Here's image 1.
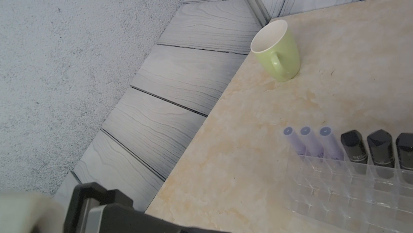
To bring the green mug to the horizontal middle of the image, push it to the left.
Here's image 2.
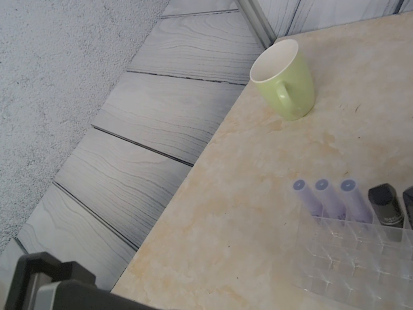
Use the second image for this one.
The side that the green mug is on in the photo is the right.
